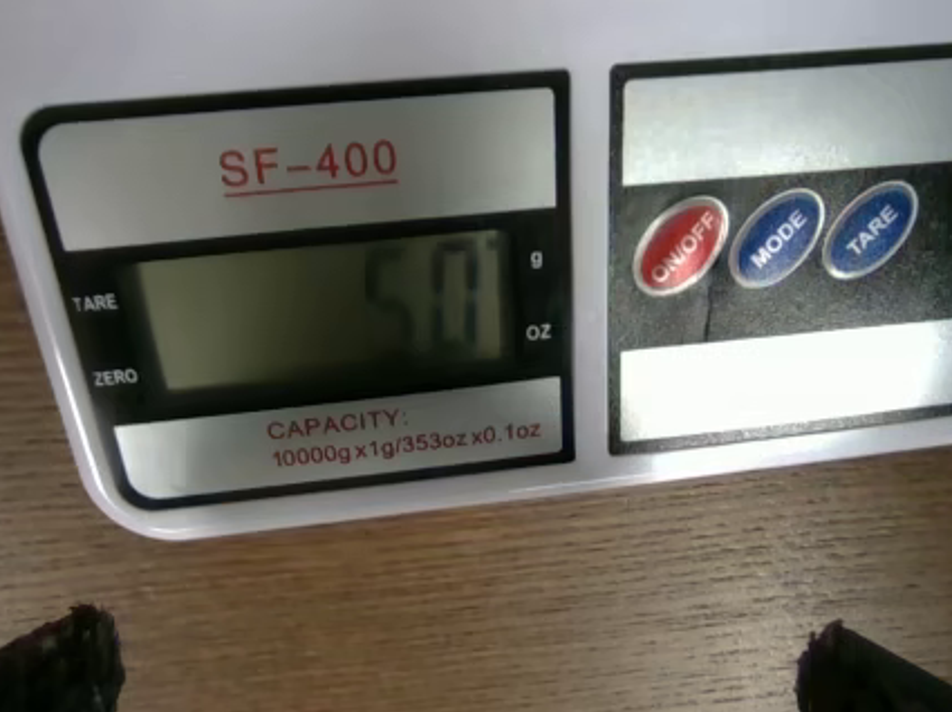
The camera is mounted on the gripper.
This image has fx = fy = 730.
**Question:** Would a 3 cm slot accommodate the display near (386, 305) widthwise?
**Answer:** Yes

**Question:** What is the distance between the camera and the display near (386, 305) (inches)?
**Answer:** About 4.0 in

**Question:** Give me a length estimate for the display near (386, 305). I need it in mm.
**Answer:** About 49 mm

